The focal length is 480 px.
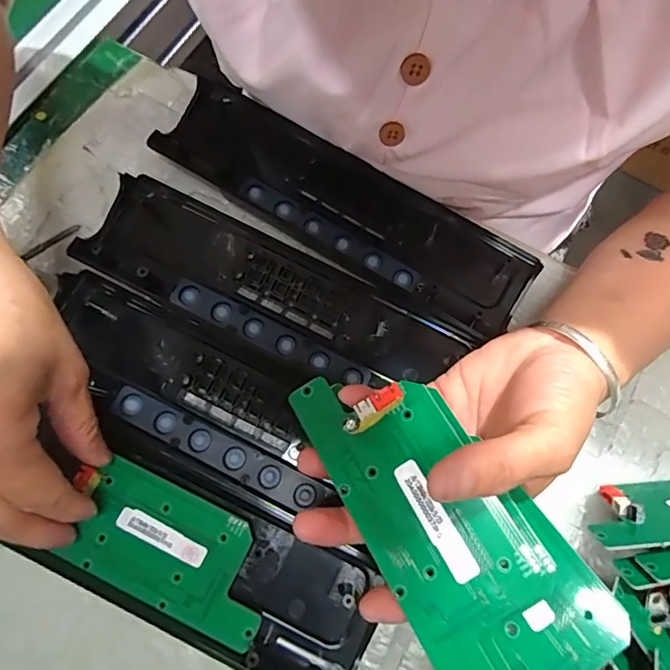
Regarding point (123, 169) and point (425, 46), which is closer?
point (425, 46)

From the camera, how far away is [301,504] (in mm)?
269

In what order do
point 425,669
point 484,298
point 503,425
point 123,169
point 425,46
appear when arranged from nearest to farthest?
point 425,46 < point 503,425 < point 425,669 < point 484,298 < point 123,169

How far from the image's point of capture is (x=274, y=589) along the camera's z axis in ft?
0.86

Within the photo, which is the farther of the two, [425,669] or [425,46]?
[425,669]

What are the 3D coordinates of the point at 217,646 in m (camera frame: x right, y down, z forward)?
(-0.057, 0.155, 0.251)

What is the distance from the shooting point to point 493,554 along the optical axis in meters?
0.19

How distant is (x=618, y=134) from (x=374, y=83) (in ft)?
0.32

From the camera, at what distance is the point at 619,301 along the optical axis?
0.24 metres

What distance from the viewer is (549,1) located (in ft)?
0.50

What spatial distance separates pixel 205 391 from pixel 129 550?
88 mm

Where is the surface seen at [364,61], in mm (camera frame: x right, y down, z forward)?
(12, -104, 182)

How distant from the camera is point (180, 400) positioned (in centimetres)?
28.6

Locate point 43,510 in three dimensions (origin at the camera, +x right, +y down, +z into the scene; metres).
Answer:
(-0.126, 0.076, 0.225)

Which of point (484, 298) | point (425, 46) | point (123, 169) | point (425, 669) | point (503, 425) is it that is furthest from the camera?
point (123, 169)

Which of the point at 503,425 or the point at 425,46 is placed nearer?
the point at 425,46

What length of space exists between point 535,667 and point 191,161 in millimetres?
321

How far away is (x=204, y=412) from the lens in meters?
0.28

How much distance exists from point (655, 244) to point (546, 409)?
5.92 inches

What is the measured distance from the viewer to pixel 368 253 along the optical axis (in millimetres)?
304

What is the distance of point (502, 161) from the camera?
21.5 centimetres

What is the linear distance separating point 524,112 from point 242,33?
0.12m

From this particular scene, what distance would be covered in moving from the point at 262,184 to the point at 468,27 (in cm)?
17.4
